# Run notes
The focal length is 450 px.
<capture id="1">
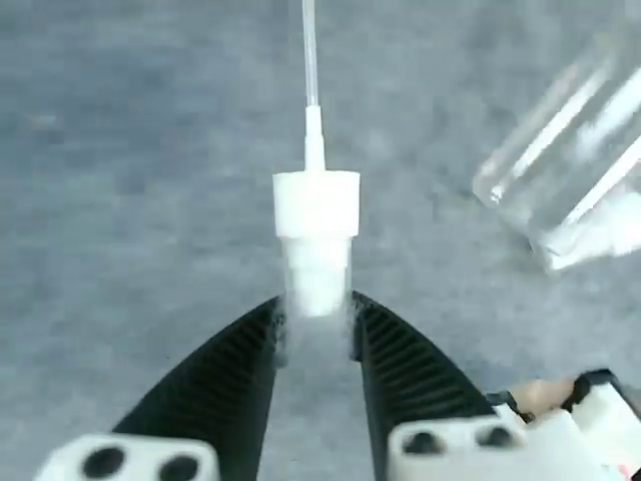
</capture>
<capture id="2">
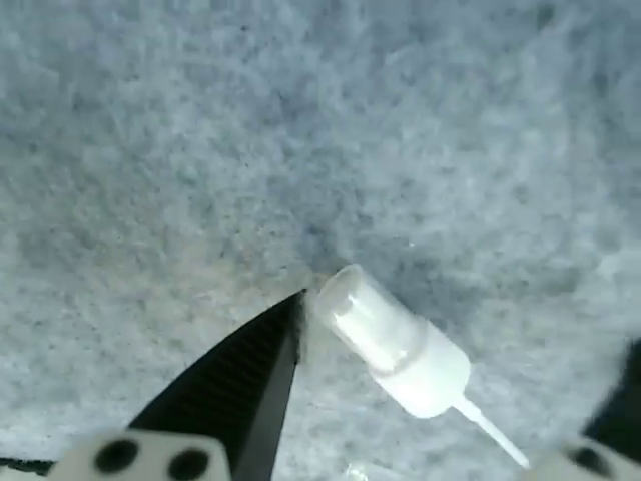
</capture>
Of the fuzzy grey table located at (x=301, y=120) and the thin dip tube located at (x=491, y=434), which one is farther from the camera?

The thin dip tube

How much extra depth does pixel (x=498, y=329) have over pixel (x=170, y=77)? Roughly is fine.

Approx. 0.03 m

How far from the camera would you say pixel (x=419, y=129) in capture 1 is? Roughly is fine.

Approx. 0.16 m

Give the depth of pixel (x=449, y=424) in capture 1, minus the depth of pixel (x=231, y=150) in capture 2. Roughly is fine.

-0.03 m

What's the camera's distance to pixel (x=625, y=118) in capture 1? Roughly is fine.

Approx. 0.17 m

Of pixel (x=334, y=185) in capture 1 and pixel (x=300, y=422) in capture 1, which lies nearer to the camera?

Pixel (x=334, y=185) in capture 1

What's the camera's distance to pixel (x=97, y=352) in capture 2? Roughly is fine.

Approx. 0.16 m

